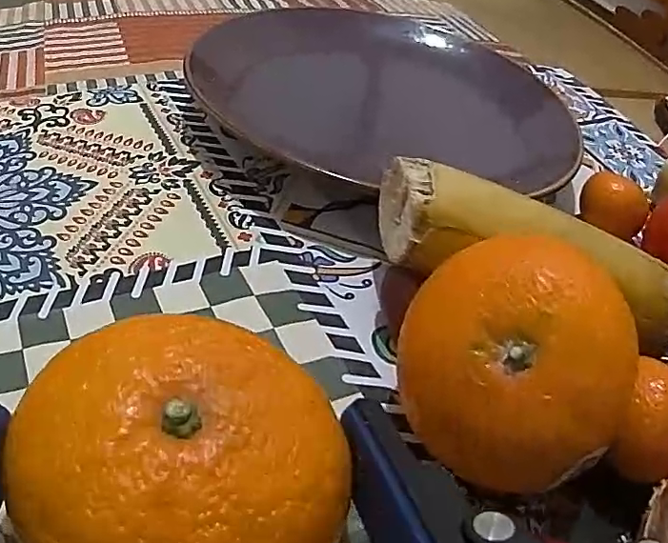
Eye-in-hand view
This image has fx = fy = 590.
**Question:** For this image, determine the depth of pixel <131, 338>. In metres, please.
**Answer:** 0.098 metres

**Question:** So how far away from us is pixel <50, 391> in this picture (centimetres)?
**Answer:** 9.0 centimetres

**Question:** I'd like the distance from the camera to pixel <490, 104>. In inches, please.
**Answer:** 11.9 inches

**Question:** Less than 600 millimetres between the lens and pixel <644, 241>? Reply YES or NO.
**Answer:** YES

